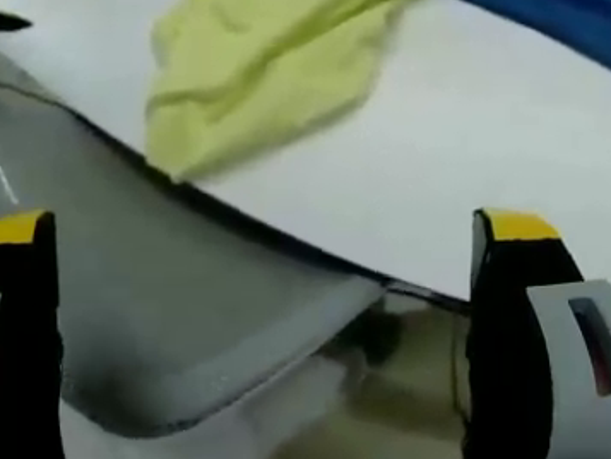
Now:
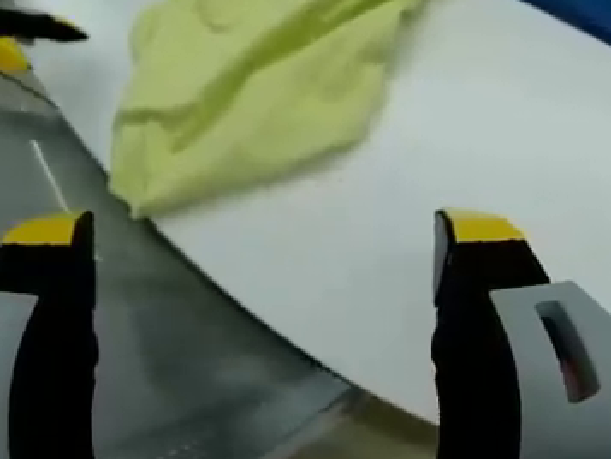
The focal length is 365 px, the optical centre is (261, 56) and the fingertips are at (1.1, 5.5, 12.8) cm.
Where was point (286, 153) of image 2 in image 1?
[302, 118]
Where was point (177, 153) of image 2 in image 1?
[213, 125]
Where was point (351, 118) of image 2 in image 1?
[354, 88]
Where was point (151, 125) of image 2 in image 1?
[187, 105]
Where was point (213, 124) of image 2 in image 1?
[241, 101]
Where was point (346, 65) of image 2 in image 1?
[348, 52]
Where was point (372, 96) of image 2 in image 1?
[368, 72]
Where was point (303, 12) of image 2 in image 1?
[310, 15]
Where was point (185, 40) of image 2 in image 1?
[209, 37]
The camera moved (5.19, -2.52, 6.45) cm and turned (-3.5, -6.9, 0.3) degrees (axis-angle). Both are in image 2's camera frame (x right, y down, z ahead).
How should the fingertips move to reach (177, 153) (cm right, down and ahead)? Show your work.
In image 1: (213, 125)
Lens distortion: small
With the camera's turn undone = (213, 125) rotated by (3.5, 6.9, -0.3) degrees = (258, 102)
Shift in x = 258 − 177 = 81 px
Pixels from centre = 258 − 261 = -3 px
Depth = (focal length × move right − pixels from centre × move ahead) / shift = (365 × 5.19 − (-3) × 6.45) / 81 = (1894.35 − (-19.35)) / 81 = 1913.7 / 81 = 23.6 cm
Right of the camera ≈ -5.7 cm
Down from the camera ≈ 6.5 cm
From the fingertips = (right, down, depth) − fingertips = (-5.7, 6.5, 23.6) − (1.1, 5.5, 12.8) = (-6.8, 1.0, 10.8) cm
Between the fingers? no
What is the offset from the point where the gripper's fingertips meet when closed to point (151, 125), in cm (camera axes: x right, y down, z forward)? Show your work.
In image 1: (187, 105)
Lens distortion: small
With the camera's turn undone = (187, 105) rotated by (3.5, 6.9, -0.3) degrees = (232, 82)
Shift in x = 232 − 151 = 81 px
Pixels from centre = 232 − 261 = -29 px
Depth = (focal length × move right − pixels from centre × move ahead) / shift = (365 × 5.19 − (-29) × 6.45) / 81 = (1894.35 − (-187.05)) / 81 = 2081.4 / 81 = 25.7 cm
Right of the camera ≈ -8.1 cm
Down from the camera ≈ 5.1 cm
From the fingertips = (right, down, depth) − fingertips = (-8.1, 5.1, 25.7) − (1.1, 5.5, 12.8) = (-9.2, -0.4, 12.9) cm
Between the fingers? no
